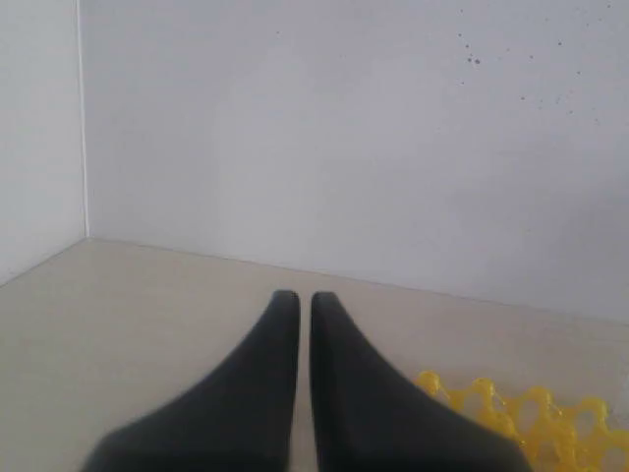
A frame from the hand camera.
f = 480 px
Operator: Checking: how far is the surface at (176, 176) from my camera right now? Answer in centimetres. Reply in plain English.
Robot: Close to 69.1 cm.
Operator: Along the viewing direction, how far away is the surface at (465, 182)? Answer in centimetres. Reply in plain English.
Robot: Depth: 64.4 cm.
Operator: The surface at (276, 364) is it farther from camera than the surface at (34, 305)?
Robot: nope
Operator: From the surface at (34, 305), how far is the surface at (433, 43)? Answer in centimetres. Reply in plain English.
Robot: Roughly 56.0 cm in a straight line.
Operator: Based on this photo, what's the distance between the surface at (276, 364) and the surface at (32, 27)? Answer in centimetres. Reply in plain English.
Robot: Just about 62.1 cm.
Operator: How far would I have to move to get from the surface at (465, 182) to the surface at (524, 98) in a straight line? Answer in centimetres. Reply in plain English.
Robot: Roughly 12.3 cm in a straight line.
